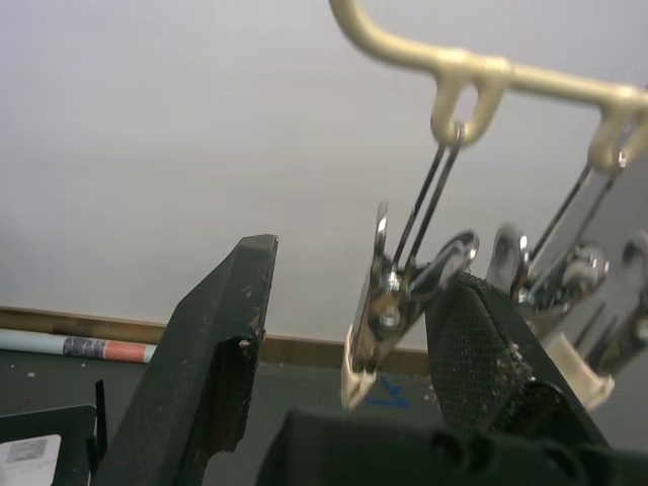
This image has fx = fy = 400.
Prompt: From the camera, how far is pixel (523, 332)? No need to be exact. Tell me briefly.
Response: Roughly 7 centimeters from the viewpoint.

Prompt: How far does the camera sit from pixel (235, 422)? No need to be exact. Tell me briefly.
Response: 7 centimeters or so.

Prompt: Work out how far pixel (502, 376) is from pixel (183, 316). No need to be exact. Tell me briefly.
Response: Approximately 6 centimeters.

Prompt: Judge whether pixel (140, 434) lies more than 3 centimeters away from the camera.
Response: Yes

Prompt: distance pixel (235, 422) and pixel (523, 332)
No need to be exact. Tell me briefly.
Response: roughly 5 centimeters

Prompt: What's the distance to pixel (183, 316) from the camera position? No need to be exact. Tell me briefly.
Response: Roughly 7 centimeters.

Prompt: So how far away from us is pixel (502, 376) in this picture? No need to be exact. Tell me briefly.
Response: The camera is 7 centimeters from pixel (502, 376).

